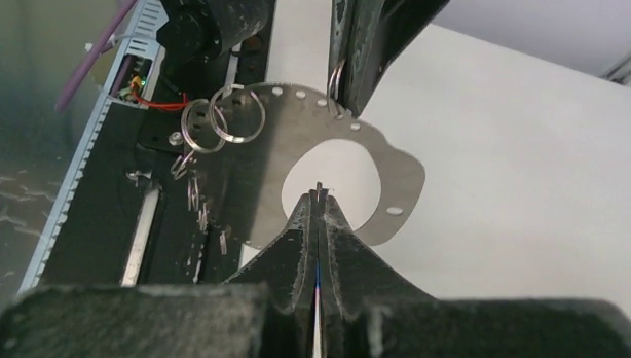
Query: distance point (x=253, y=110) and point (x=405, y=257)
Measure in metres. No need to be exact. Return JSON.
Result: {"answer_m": 0.34}
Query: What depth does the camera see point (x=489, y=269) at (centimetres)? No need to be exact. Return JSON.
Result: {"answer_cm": 50}
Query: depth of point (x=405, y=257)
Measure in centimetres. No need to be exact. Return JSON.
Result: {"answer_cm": 47}
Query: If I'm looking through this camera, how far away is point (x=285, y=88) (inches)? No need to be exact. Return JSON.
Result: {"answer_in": 7}
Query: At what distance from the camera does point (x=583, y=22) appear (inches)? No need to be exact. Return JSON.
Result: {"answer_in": 30}
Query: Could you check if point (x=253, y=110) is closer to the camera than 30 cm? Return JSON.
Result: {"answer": true}
